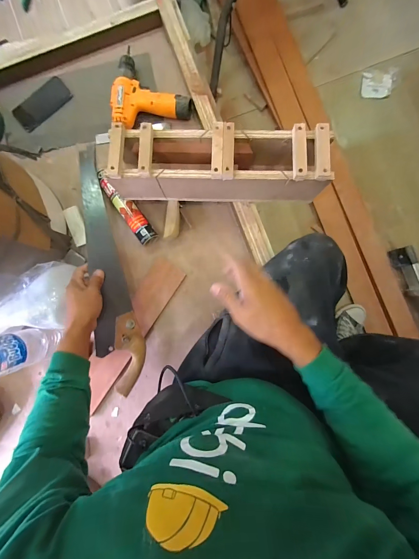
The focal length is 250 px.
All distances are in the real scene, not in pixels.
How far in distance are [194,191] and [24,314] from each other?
447 millimetres

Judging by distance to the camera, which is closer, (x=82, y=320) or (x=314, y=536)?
(x=314, y=536)

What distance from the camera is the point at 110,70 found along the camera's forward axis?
0.64 meters

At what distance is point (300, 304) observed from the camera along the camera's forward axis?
1.555 ft

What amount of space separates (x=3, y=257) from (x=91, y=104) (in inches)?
18.90

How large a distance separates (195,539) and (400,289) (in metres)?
1.05

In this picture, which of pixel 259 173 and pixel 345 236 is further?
pixel 345 236

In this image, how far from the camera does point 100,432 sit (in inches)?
24.33

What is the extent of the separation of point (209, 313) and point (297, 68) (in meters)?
0.97

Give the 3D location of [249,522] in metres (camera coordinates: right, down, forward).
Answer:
(0.032, 0.192, 0.196)

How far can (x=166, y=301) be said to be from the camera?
2.039ft

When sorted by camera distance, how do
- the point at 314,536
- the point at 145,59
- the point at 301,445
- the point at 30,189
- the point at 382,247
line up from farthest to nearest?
the point at 382,247, the point at 145,59, the point at 30,189, the point at 301,445, the point at 314,536

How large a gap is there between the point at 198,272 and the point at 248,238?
15.1 centimetres

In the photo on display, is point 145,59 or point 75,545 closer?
point 75,545

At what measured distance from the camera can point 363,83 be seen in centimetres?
96.7

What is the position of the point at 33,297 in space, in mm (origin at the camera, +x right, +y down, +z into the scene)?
(-373, 39, 528)

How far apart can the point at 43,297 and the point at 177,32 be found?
0.70 meters

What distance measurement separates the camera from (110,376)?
61.5 centimetres

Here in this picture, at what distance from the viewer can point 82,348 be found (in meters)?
0.47

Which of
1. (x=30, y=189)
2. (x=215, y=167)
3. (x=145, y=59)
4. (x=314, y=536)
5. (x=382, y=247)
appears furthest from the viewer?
(x=382, y=247)

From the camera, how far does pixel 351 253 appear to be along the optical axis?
0.94 meters

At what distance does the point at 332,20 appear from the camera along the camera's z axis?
3.183 ft

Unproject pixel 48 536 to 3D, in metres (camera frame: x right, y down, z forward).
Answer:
(-0.116, 0.186, 0.180)
